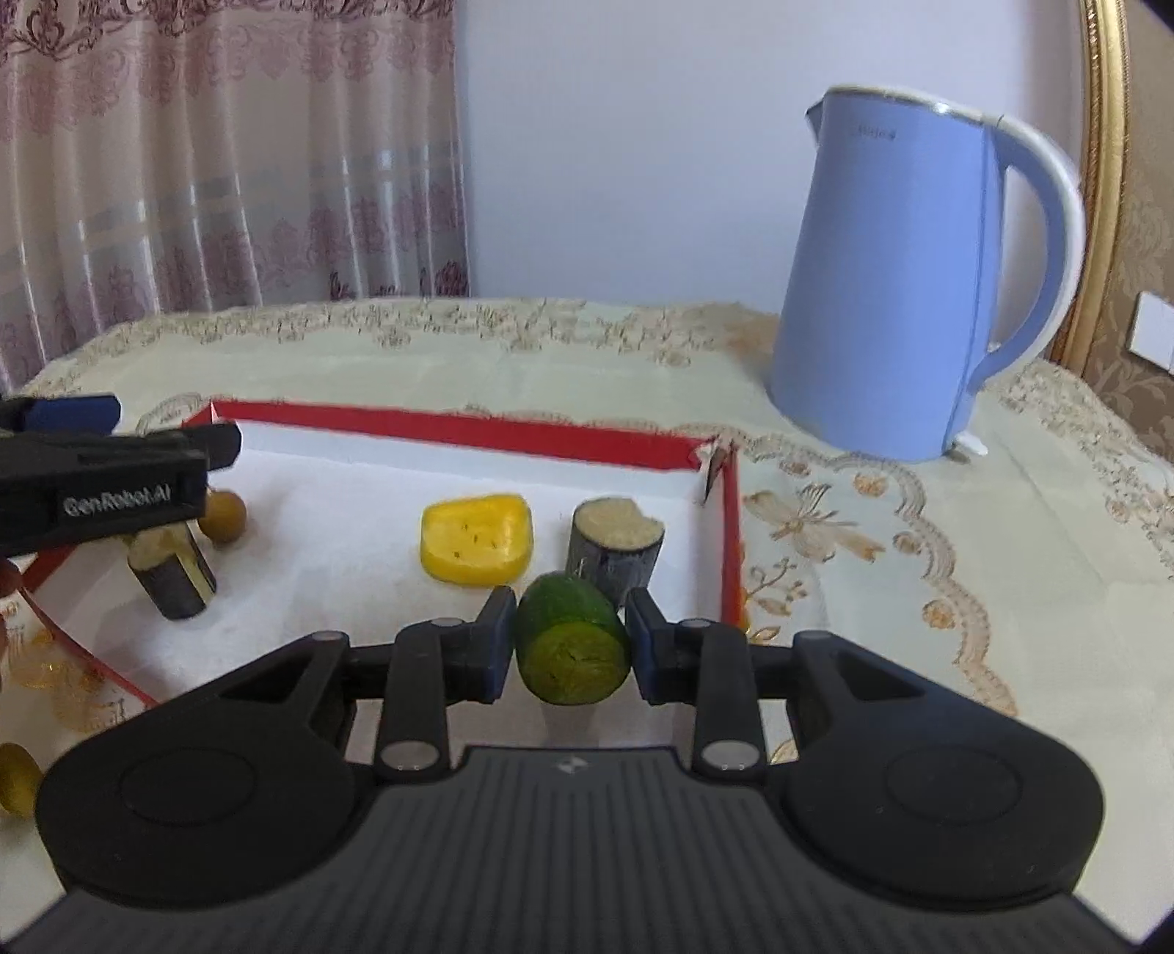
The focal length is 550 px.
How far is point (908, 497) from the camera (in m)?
0.275
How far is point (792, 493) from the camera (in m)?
0.279
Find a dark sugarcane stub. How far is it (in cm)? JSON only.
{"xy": [617, 547], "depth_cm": 19.3}
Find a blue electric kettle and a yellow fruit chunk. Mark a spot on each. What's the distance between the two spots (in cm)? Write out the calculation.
Blue electric kettle: at (896, 279), depth ≈ 26.3 cm
Yellow fruit chunk: at (478, 541), depth ≈ 21.5 cm
Difference in the image plane ≈ 26.4 cm
Depth difference = 26.3 - 21.5 = 4.8 cm
Total distance = √(difference in the image plane² + depth difference²) = √(26.4² + 4.8²) = 26.8 cm
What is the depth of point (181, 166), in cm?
68.9
